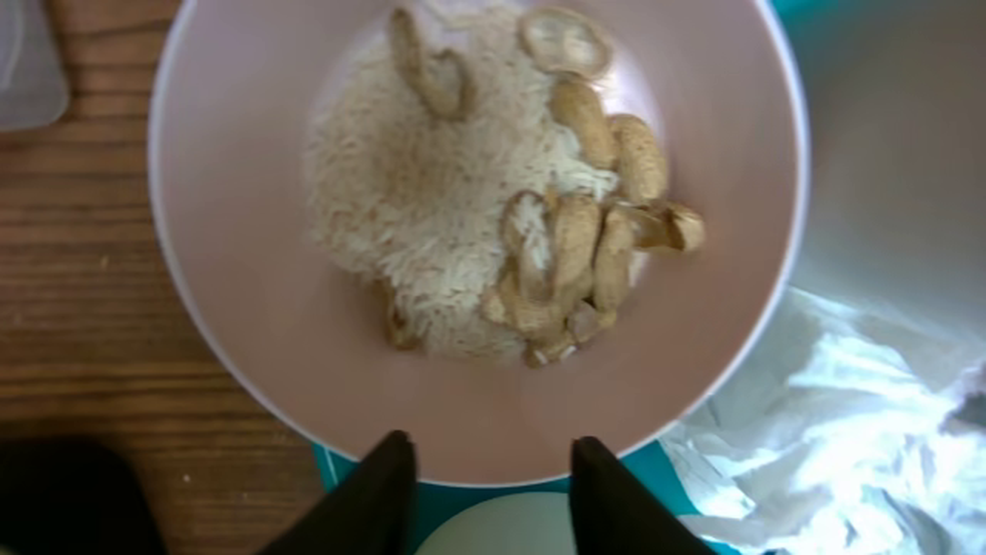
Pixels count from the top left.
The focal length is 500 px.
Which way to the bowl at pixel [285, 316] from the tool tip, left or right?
Left
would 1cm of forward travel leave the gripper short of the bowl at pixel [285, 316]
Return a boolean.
True
